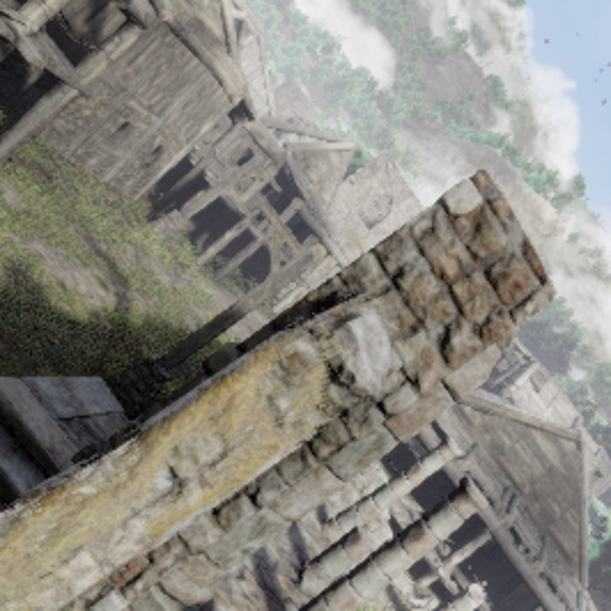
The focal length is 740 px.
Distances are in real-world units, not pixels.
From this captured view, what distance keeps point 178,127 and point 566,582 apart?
20.7m

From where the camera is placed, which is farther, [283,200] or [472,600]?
[283,200]

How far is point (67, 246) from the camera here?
18376 millimetres

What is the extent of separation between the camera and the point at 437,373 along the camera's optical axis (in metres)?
6.41

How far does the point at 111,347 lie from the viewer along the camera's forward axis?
16845 millimetres

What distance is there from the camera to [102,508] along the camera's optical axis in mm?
5192

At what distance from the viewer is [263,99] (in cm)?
6109

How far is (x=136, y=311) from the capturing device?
19578mm

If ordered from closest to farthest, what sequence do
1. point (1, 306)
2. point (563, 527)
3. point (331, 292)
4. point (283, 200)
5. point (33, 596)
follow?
point (33, 596)
point (331, 292)
point (1, 306)
point (563, 527)
point (283, 200)

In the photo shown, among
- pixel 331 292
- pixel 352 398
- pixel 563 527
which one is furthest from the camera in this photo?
pixel 563 527

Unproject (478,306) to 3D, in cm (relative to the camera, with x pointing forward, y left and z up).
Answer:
(637, -155, -2)

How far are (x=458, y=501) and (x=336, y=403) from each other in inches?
245

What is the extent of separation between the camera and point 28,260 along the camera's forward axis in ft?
49.5

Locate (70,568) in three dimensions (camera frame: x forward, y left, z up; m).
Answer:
(5.03, 1.52, -1.76)

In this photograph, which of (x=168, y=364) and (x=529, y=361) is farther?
(x=529, y=361)

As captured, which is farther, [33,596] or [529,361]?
[529,361]

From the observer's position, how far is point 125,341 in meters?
18.0

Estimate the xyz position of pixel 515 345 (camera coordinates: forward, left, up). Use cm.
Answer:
(4658, -1388, -267)

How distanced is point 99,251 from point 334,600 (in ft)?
40.7

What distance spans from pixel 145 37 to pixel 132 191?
7.04m

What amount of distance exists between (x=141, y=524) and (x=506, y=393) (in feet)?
124

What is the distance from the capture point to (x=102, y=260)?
20.2m

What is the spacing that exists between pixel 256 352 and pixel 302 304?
112 centimetres
